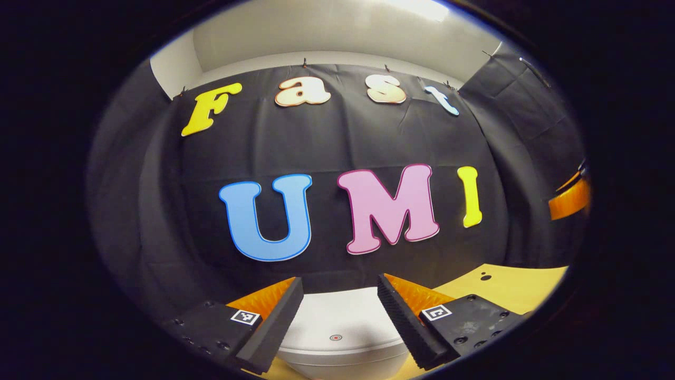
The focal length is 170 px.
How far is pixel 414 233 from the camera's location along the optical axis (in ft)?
1.773

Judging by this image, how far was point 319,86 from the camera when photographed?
57.5 cm

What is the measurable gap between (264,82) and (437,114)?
0.833 metres

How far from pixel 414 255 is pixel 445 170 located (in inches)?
15.55

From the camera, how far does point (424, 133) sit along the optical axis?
0.583 metres

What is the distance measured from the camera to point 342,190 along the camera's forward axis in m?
0.538

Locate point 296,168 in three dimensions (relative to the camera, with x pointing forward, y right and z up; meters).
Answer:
(0.534, -0.134, 0.103)

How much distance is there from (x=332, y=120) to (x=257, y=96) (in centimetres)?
36.8

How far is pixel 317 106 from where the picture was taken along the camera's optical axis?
0.558 meters

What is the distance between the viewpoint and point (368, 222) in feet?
1.749

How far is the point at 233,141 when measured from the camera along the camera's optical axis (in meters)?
0.523

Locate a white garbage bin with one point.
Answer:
(343, 338)

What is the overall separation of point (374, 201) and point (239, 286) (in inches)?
25.14

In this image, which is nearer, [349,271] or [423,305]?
[423,305]

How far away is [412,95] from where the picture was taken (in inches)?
24.54

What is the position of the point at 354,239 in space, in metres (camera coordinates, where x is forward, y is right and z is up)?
(0.528, 0.055, -0.162)

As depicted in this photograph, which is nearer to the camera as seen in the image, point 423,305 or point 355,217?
point 423,305
